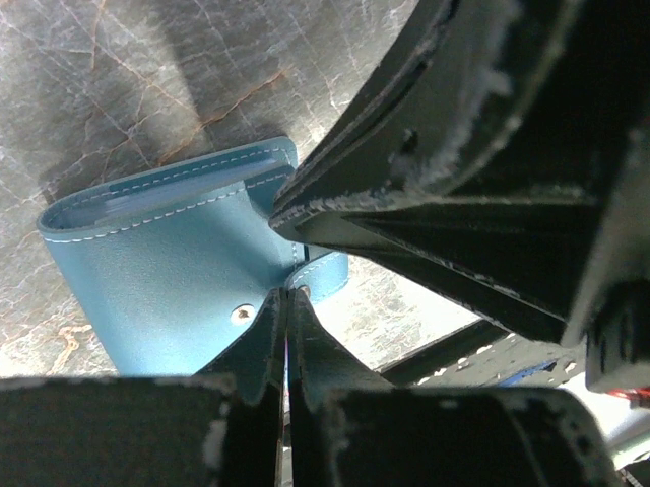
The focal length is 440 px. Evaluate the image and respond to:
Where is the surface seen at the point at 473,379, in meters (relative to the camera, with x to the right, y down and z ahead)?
(0.102, 0.094, 0.310)

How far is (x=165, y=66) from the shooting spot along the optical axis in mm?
114

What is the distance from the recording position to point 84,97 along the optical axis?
110 mm

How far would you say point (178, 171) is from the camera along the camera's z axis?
0.125 m

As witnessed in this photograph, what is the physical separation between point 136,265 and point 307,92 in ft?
0.240

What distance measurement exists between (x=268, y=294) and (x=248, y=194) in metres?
0.032

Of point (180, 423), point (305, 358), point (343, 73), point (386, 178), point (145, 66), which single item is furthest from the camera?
point (343, 73)

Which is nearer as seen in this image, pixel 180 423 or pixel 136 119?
pixel 180 423

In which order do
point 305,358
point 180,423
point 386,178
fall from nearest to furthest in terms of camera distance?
1. point 180,423
2. point 386,178
3. point 305,358

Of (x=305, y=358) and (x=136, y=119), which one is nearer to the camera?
(x=305, y=358)

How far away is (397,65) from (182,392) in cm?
6.3

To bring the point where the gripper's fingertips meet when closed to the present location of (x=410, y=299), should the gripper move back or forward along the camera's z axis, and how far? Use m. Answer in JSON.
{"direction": "forward", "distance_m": 0.076}

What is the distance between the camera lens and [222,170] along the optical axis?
12.9 centimetres

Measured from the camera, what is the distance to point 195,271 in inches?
5.20

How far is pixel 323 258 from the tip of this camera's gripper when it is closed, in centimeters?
1.9

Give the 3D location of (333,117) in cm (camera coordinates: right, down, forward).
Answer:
(0.2, -4.2, 14.6)

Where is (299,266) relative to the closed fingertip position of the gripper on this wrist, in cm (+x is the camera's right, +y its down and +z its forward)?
(0.4, -1.1, 0.3)

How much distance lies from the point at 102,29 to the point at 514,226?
0.104 metres

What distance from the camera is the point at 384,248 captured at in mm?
114

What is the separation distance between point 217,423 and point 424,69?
0.182ft

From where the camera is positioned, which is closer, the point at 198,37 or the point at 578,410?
the point at 578,410

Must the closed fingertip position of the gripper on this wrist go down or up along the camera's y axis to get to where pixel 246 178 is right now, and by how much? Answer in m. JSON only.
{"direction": "up", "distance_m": 0.038}

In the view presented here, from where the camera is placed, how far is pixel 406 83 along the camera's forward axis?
6.9cm

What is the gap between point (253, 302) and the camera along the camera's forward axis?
15.1 centimetres

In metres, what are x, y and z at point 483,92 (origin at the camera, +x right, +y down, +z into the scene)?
(0.012, -0.011, 0.034)

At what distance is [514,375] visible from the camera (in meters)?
0.335

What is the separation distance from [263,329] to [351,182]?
0.046 metres
